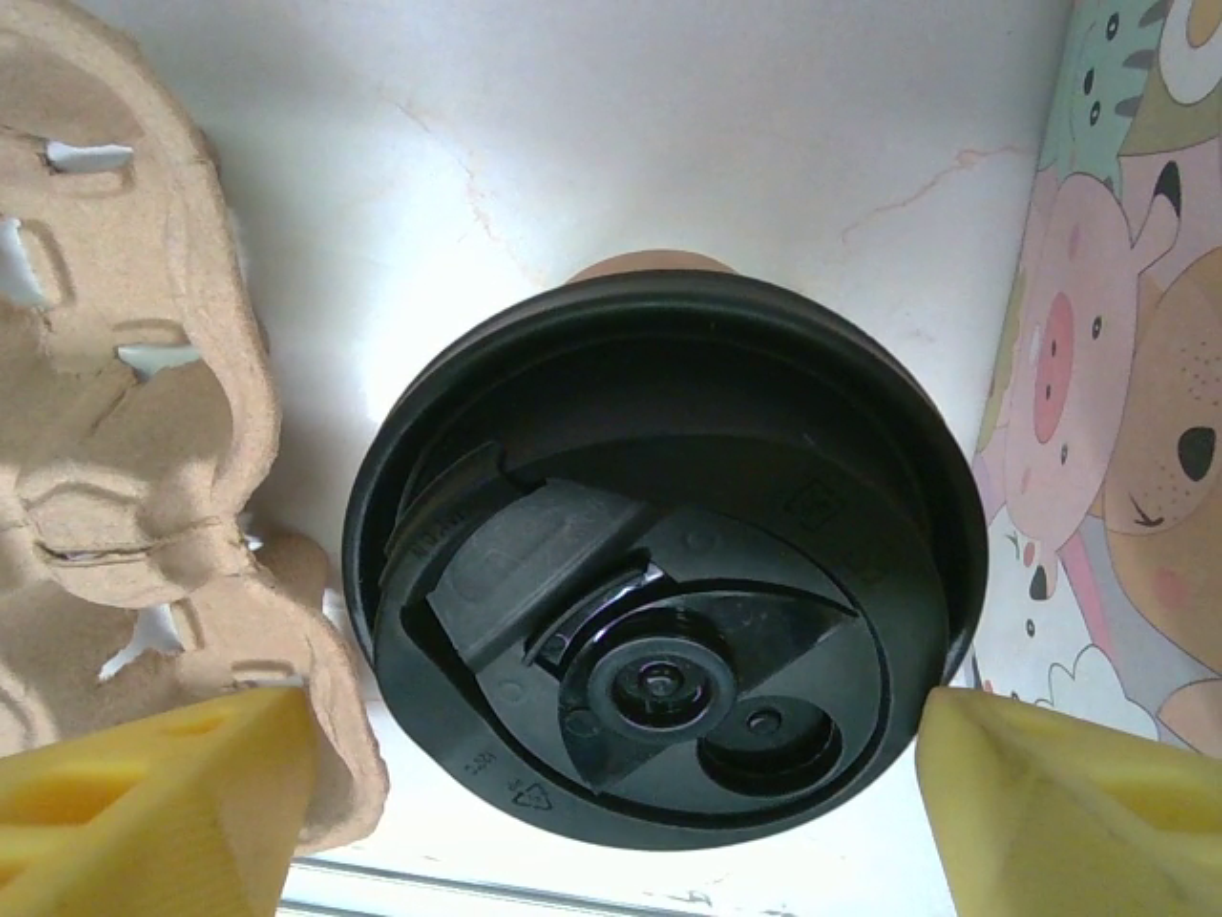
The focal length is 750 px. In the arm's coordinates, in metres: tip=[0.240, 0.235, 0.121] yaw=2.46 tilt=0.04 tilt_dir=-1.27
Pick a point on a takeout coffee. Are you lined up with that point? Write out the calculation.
Takeout coffee: pixel (659, 593)
Spot straight below the gripper: (618, 725)
Gap right in the image ≈ 0.005 m
Gap up in the image ≈ 0.019 m
Image right, in the arm's axes = (cos(yaw), sin(yaw)) = (cos(2.46), sin(2.46)) = (-0.777, 0.630)
Image up, in the arm's axes = (-sin(yaw), cos(yaw)) = (-0.630, -0.777)
Move = gap right * image right + gap up * image up = 0.005 * (-0.777, 0.630) + 0.019 * (-0.630, -0.777) = (-0.016, -0.012) m
Goal = tip + move = (0.240, 0.235) + (-0.016, -0.012) = (0.224, 0.223) m
Length of the move = sqrt((-0.016)^2 + (-0.012)^2) = 0.02000 m
Lined up (within 0.02 m)? 0.02000 >= 0.02, so no
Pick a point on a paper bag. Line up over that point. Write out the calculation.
Paper bag: pixel (1127, 381)
Spot straight below the gripper: (618, 725)
Gap right in the image ≈ 0.075 m
Gap up in the image ≈ 0.033 m
Image right, in the arm's axes = (cos(yaw), sin(yaw)) = (cos(2.46), sin(2.46)) = (-0.777, 0.630)
Image up, in the arm's axes = (-sin(yaw), cos(yaw)) = (-0.630, -0.777)
Move = gap right * image right + gap up * image up = 0.075 * (-0.777, 0.630) + 0.033 * (-0.630, -0.777) = (-0.079, 0.022) m
Goal = tip + move = (0.240, 0.235) + (-0.079, 0.022) = (0.161, 0.257) m
Length of the move = sqrt((-0.079)^2 + 0.022^2) = 0.082 m
Lined up before the move (within 0.02 m)? 0.082 >= 0.02, so no
